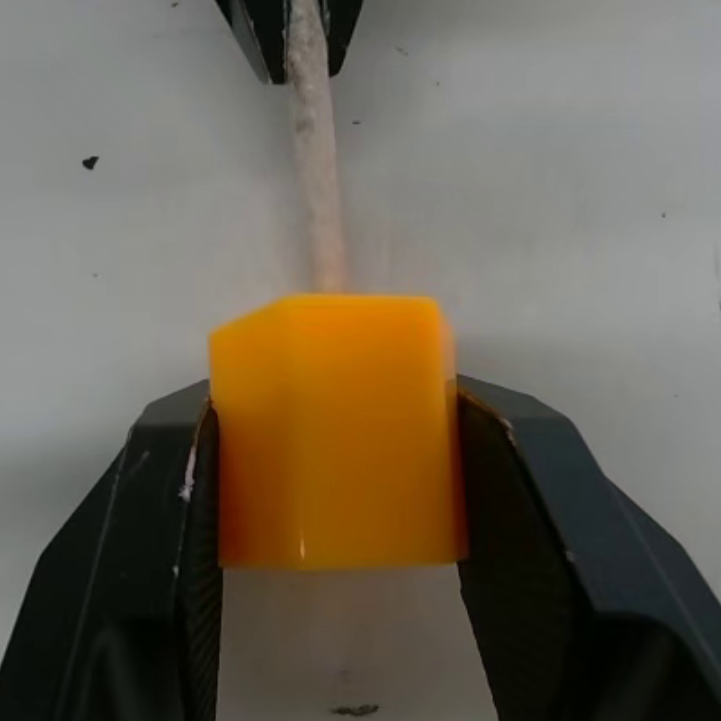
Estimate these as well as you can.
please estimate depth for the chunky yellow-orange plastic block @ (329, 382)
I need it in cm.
The chunky yellow-orange plastic block @ (329, 382) has a depth from the camera of 7.7 cm.
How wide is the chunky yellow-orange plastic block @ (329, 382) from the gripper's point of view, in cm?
To grasp the chunky yellow-orange plastic block @ (329, 382), the gripper must open about 2.7 cm.
